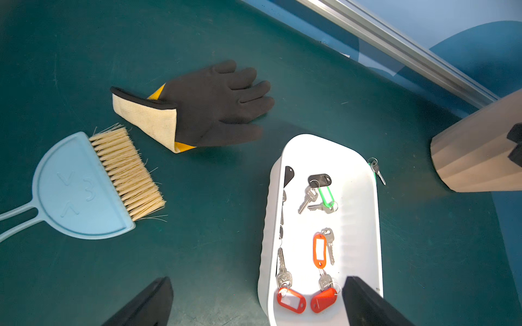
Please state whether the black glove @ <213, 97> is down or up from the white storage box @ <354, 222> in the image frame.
up
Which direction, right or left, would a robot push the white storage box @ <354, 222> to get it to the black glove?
left
